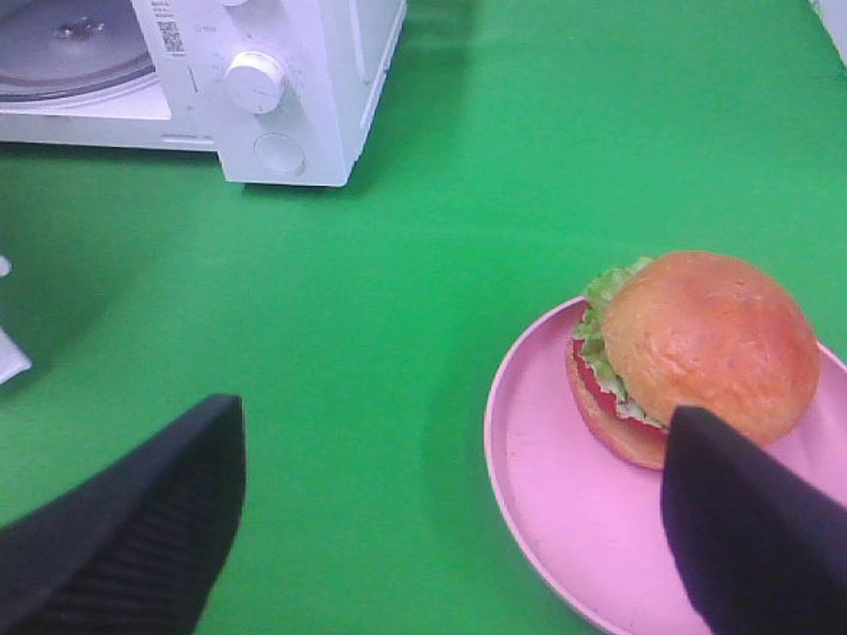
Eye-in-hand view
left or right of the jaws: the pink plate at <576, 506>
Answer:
Right.
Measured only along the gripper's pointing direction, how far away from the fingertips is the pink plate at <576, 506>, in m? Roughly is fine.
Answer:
Around 0.19 metres.
